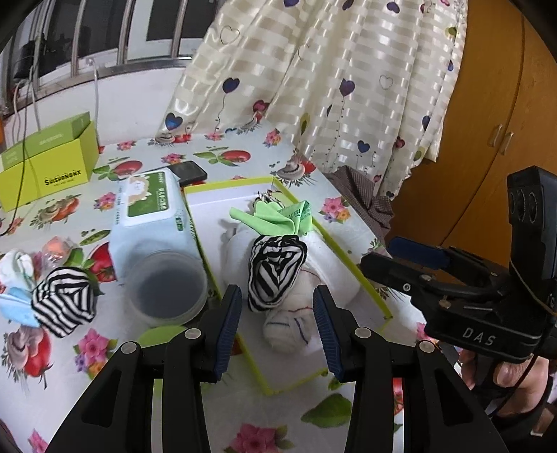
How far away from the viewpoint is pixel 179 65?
0.394m

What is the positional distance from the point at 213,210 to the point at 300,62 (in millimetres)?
449

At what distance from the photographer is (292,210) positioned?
0.791ft

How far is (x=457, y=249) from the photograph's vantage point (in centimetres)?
15.7

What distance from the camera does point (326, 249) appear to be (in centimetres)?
23.4

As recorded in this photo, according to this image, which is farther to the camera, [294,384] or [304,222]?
[304,222]

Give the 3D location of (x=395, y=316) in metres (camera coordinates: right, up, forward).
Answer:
(0.153, -0.115, 0.240)

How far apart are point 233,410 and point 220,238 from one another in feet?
0.665

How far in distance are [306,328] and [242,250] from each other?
92 millimetres

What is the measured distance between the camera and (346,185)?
2.213 ft

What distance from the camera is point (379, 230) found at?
645 millimetres

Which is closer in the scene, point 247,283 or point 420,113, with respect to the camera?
point 247,283

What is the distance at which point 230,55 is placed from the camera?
1.284 ft

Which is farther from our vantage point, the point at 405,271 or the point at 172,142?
the point at 172,142

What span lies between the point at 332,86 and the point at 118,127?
574 millimetres

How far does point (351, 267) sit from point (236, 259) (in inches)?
5.35

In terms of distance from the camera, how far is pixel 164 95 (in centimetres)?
42.5

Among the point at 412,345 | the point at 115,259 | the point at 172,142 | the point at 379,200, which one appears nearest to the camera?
the point at 115,259

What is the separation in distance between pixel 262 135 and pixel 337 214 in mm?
301

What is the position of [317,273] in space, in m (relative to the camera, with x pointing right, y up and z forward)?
(0.041, -0.049, 0.223)

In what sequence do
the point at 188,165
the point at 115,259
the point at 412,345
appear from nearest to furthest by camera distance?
1. the point at 115,259
2. the point at 412,345
3. the point at 188,165

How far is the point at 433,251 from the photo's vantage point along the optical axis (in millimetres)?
158

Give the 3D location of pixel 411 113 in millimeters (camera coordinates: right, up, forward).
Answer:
(489, 421, 631)
